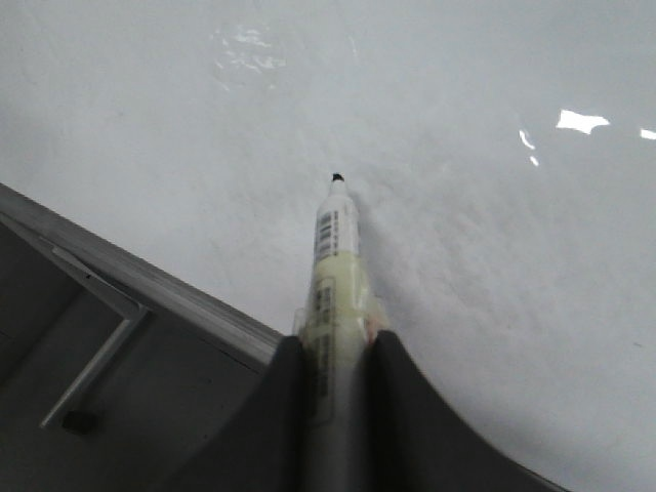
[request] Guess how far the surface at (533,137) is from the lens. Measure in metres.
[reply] 0.17 m.
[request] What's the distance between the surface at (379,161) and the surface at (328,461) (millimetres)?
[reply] It comes to 130 mm.
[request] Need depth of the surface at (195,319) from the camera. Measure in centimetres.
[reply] Roughly 27 cm from the viewpoint.
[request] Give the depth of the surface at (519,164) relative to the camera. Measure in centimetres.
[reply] Somewhere near 17 cm.
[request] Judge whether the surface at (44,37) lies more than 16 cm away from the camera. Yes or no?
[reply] Yes
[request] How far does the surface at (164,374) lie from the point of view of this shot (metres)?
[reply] 1.17 m, roughly.
